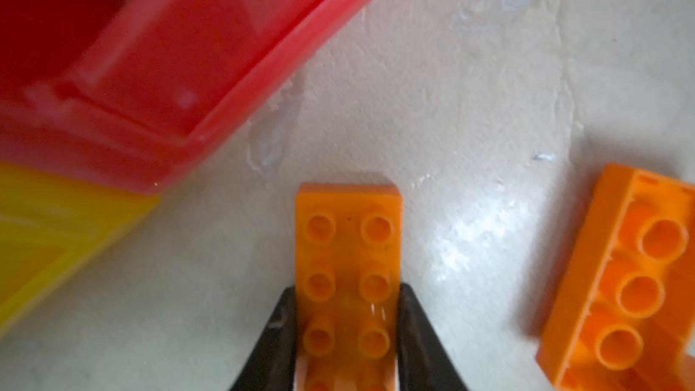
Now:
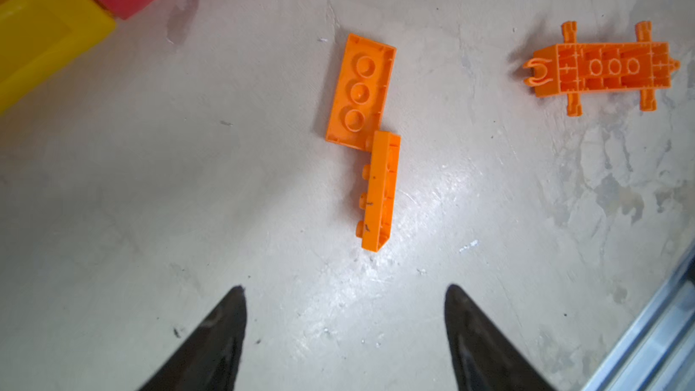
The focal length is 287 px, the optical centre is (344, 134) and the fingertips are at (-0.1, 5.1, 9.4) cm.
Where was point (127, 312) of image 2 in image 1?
out of view
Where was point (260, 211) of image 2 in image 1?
out of view
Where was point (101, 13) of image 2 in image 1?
[125, 196]
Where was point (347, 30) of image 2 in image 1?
[600, 135]
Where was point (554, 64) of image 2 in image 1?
out of view
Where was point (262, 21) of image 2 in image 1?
[422, 124]
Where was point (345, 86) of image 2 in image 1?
[603, 275]
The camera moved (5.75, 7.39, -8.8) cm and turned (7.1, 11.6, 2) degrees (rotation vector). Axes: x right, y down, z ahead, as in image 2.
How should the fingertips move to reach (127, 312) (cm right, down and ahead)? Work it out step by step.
Same point in image 1: out of view, so can't triangulate
Depth ≈ 16.5 cm
Right of the camera ≈ -12.5 cm
Down from the camera ≈ 9.7 cm
Offset = (right, down, depth) - fingertips = (-12.5, 9.7, 16.5) - (-0.1, 5.1, 9.4) = (-12.4, 4.6, 7.1) cm
Would the fingertips close on that exact spot? no
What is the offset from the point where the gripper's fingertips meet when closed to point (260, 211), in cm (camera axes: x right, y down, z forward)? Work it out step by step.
Same point in image 1: out of view, so can't triangulate
Depth ≈ 17.9 cm
Right of the camera ≈ -5.2 cm
Down from the camera ≈ 4.5 cm
Offset = (right, down, depth) - fingertips = (-5.2, 4.5, 17.9) - (-0.1, 5.1, 9.4) = (-5.1, -0.6, 8.5) cm
Would the fingertips close on that exact spot? no
